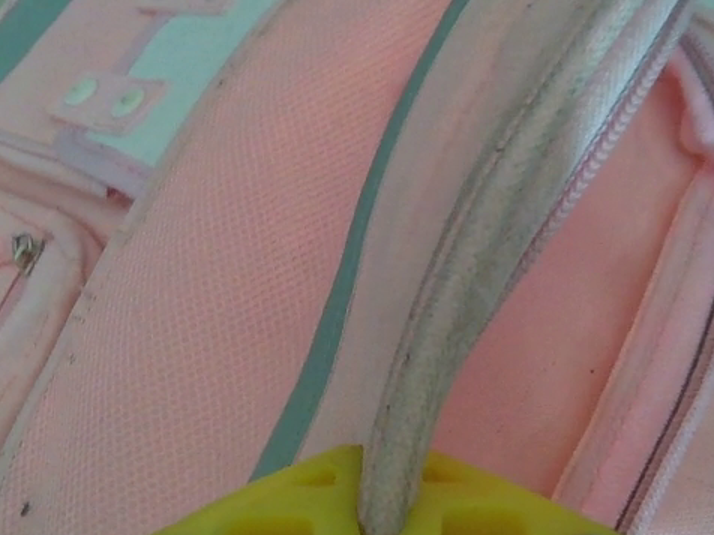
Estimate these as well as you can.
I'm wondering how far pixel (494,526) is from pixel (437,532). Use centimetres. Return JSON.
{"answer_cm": 0.8}
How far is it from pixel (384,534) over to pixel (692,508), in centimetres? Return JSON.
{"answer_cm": 10.9}
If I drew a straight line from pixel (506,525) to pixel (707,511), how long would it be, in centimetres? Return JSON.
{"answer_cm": 10.0}
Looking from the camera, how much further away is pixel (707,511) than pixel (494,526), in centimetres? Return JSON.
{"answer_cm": 6.8}
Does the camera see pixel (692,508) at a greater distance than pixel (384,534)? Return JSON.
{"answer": true}
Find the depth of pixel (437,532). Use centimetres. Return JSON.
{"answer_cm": 6.7}
